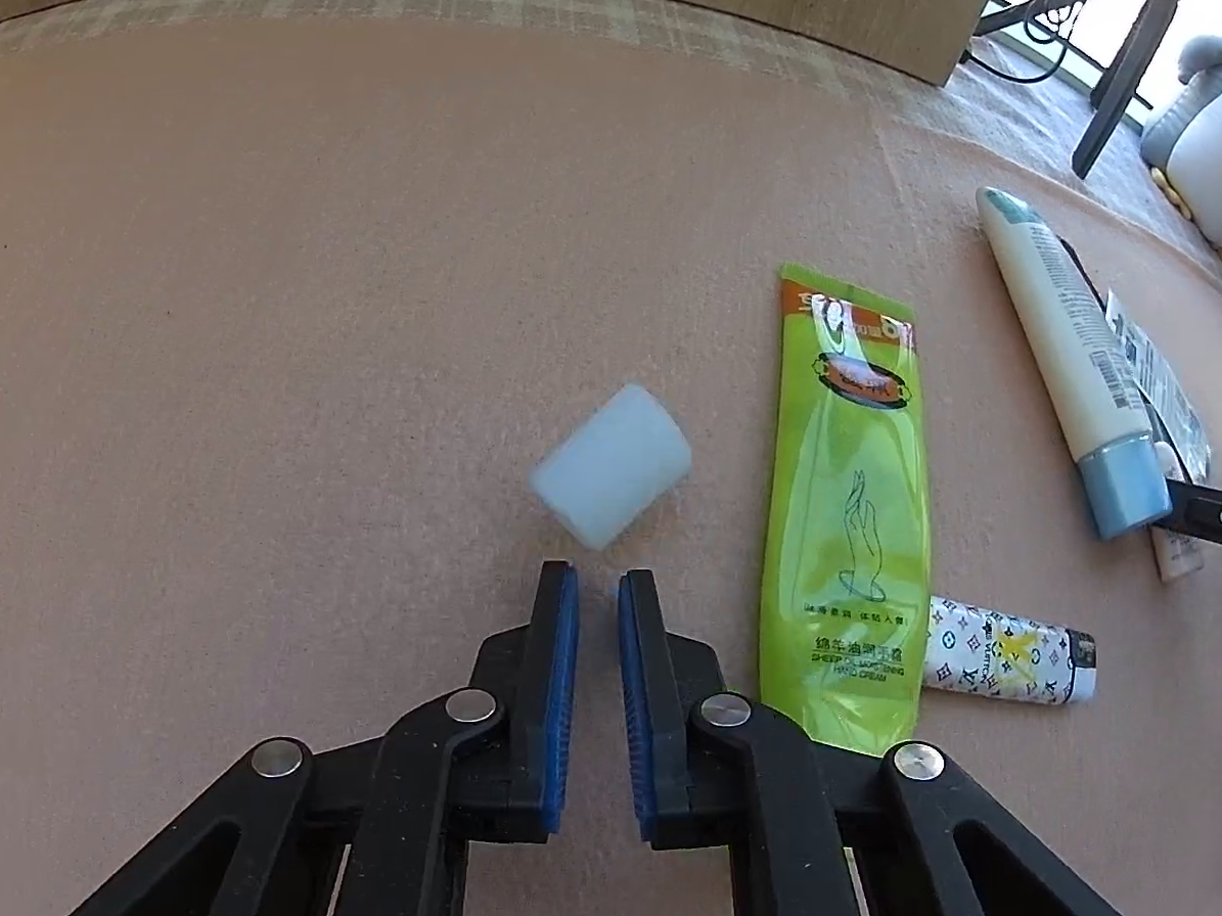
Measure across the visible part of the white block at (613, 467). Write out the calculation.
Physical size ≈ 3.2 cm
Opposite edges: (556, 520), (670, 416)
Size in the image = √((670 - 556)² + (520 - 416)²) = 154 px
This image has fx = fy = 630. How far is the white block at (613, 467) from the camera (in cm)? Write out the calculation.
Depth = focal length × physical size / size in the image = 630 × 3.2 / 154 = 13.1 cm
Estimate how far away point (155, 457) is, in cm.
11.9
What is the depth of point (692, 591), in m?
0.134
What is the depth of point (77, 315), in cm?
12.6
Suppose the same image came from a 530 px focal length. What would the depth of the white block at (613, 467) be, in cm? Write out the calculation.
Depth = focal length × physical size / size in the image = 530 × 3.2 / 154 = 11.0 cm
